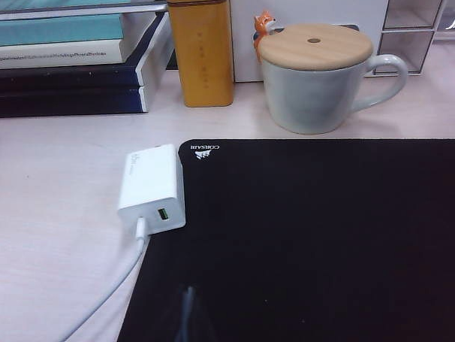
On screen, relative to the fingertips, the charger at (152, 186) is higher.
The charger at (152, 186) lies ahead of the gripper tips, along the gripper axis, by 14 cm.
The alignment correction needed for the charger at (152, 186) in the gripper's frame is 4 cm left and 7 cm down.
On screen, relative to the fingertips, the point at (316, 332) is lower.
